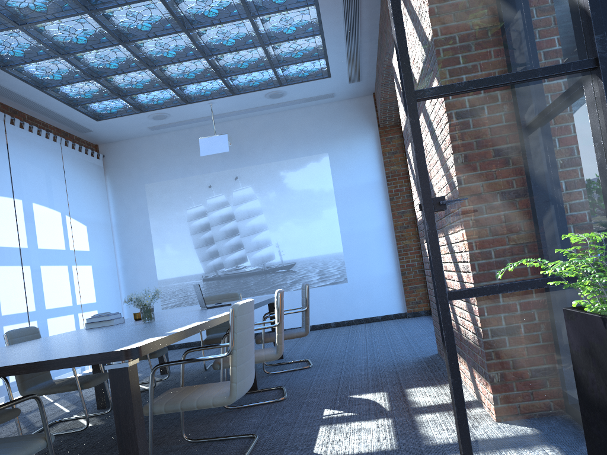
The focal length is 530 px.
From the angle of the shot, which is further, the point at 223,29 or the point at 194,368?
the point at 194,368

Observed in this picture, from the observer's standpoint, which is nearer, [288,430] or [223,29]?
[288,430]

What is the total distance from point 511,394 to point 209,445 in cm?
212

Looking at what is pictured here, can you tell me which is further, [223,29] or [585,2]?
[223,29]

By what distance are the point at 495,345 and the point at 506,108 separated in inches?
37.8

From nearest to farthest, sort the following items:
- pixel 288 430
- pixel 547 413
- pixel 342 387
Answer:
1. pixel 547 413
2. pixel 288 430
3. pixel 342 387

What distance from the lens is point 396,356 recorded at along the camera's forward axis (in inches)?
222

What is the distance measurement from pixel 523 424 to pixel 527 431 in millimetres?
33

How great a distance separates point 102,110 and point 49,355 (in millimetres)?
6429

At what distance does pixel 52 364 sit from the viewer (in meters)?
2.45

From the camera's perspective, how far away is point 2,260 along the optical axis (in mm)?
6676

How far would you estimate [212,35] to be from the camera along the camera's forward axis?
6306 mm

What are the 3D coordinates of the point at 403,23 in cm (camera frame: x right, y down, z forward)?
(41, -92, 215)

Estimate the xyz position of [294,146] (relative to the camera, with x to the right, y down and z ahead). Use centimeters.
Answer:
(-16, -185, 949)

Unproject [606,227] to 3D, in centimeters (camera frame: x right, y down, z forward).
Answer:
(120, -8, 207)

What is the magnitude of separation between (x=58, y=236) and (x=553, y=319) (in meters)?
7.58

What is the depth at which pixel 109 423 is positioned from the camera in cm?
452

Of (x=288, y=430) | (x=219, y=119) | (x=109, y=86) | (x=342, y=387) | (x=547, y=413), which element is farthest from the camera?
(x=219, y=119)

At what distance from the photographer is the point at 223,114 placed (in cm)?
919

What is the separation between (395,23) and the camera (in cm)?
216

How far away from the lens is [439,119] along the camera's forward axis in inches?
85.0

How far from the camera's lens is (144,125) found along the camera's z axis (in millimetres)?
9180

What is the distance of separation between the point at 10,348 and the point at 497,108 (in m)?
3.63
